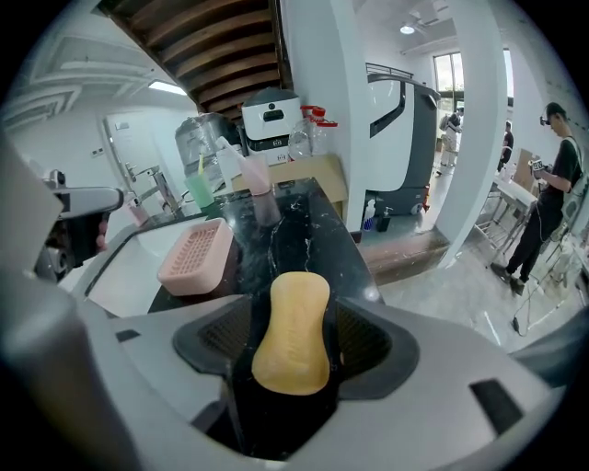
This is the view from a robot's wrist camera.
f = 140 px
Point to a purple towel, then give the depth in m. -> I can't tell, because I don't see any purple towel.
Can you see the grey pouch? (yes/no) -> no
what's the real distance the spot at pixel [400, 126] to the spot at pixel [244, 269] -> Best guess: 1.14 m.
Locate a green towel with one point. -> There isn't a green towel in this view.
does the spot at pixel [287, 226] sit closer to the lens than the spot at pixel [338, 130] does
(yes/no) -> yes
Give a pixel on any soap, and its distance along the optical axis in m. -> [293, 330], 0.09 m
